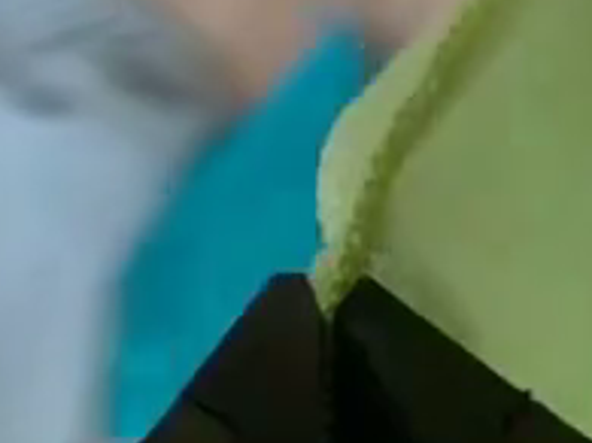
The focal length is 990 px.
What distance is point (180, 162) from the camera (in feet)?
0.985

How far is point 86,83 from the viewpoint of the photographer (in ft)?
0.950

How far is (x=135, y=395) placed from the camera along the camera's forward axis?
1.086 ft

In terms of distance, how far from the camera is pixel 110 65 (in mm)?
299

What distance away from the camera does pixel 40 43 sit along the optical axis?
32.5cm

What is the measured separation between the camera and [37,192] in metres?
0.303

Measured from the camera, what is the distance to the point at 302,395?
0.254ft

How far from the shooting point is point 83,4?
323mm

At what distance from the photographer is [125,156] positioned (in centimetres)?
28.9
